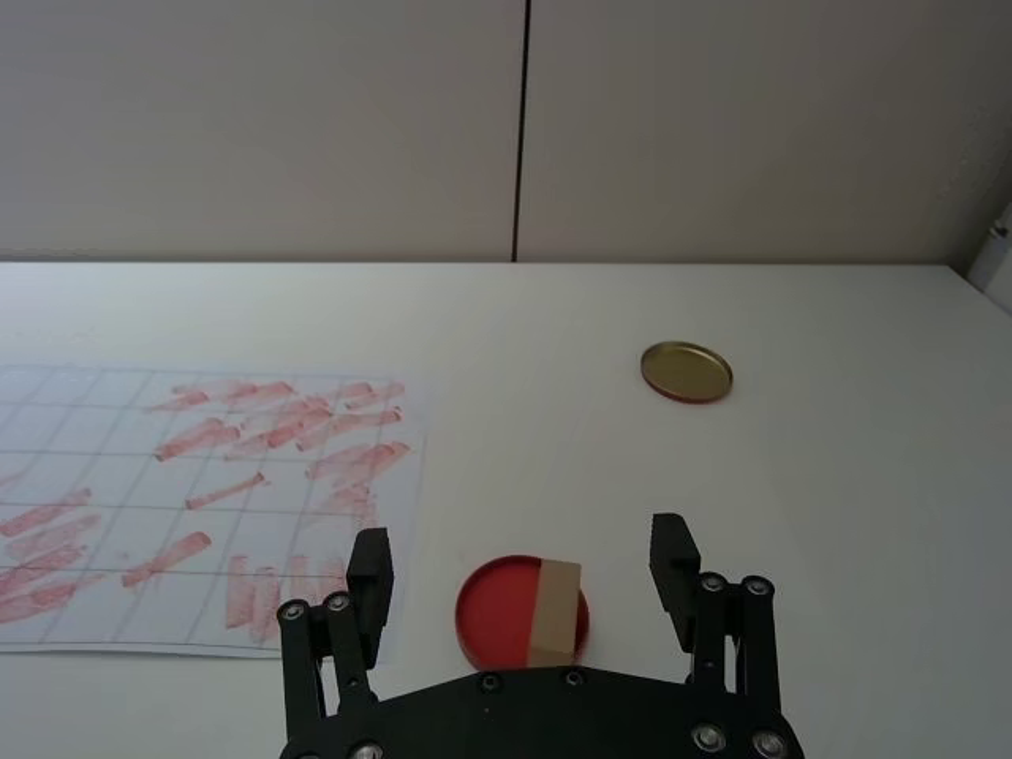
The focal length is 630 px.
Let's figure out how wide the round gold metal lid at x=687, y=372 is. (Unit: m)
0.068 m.
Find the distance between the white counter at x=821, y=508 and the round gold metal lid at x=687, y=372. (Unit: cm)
13.0 cm.
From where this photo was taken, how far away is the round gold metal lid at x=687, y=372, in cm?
44.8 cm.
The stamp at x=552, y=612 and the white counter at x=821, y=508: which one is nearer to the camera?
The stamp.
